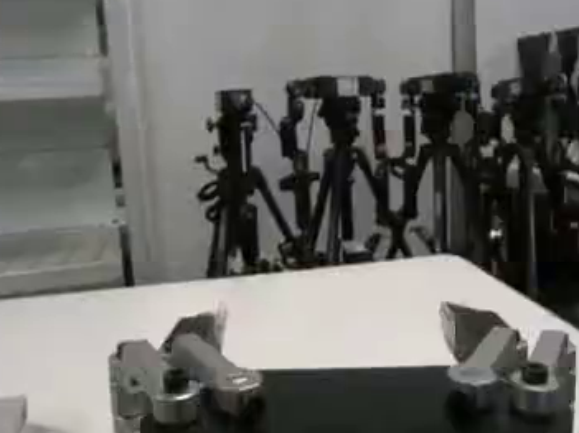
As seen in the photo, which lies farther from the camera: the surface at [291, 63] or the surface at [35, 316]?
The surface at [291, 63]

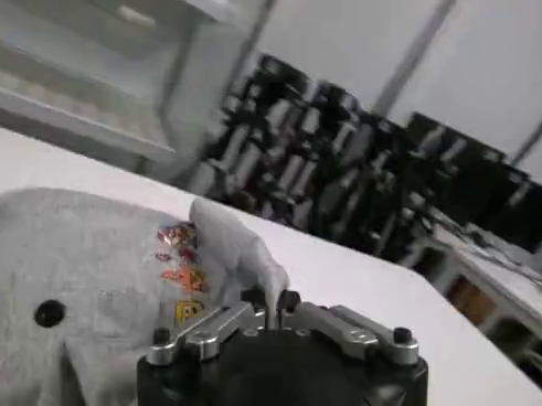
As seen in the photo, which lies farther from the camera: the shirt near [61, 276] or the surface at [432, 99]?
The surface at [432, 99]

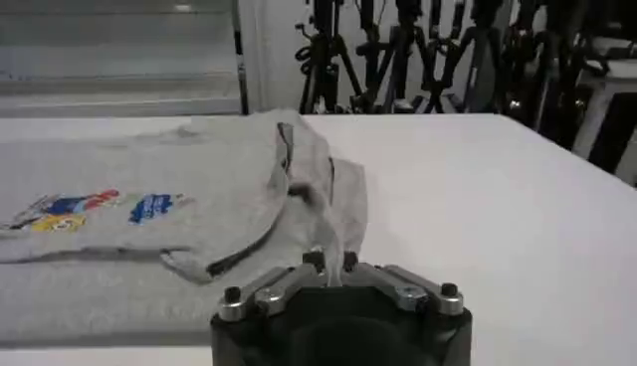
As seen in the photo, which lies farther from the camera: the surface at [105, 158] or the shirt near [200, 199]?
The surface at [105, 158]

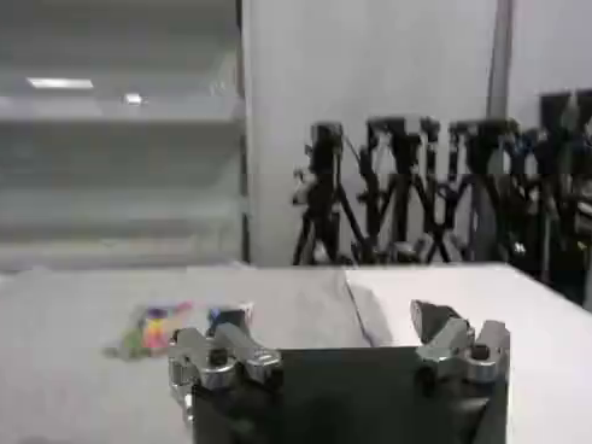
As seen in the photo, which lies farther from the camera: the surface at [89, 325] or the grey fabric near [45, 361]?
The surface at [89, 325]

